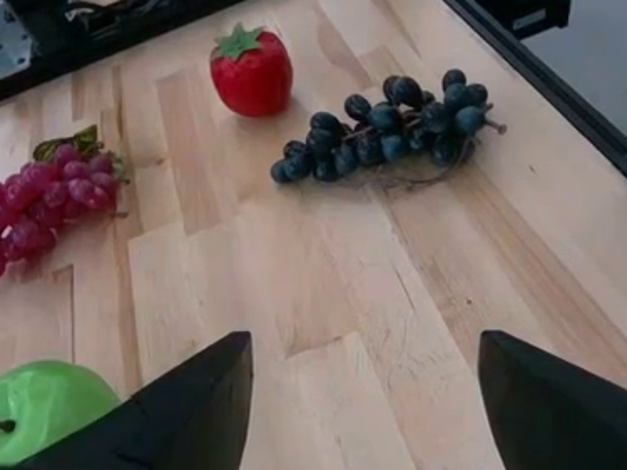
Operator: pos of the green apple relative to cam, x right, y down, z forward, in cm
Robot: [-12.6, 6.7, 25.2]
